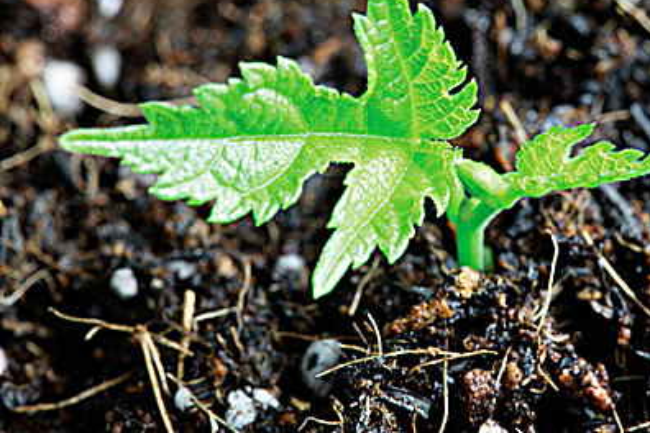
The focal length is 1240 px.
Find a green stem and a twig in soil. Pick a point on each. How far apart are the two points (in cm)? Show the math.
Green stem: at (478, 210), depth: about 7.5 cm
Twig in soil: at (409, 353), depth: about 7.5 cm
Difference across the image: about 1.0 cm
Depth difference = 7.5 - 7.5 = 0.0 cm
Total distance = sqrt(difference across the image^2 + depth difference^2) = sqrt(1.0^2 + 0.0^2) = 1.0 cm
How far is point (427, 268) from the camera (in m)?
0.08
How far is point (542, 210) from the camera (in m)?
0.08
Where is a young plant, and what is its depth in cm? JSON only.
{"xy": [365, 135], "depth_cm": 7.3}
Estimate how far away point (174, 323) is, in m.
0.08
